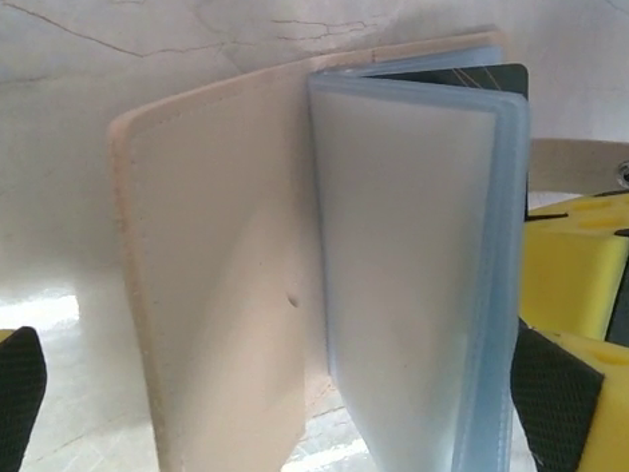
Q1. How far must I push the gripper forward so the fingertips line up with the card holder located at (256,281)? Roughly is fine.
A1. 4 cm

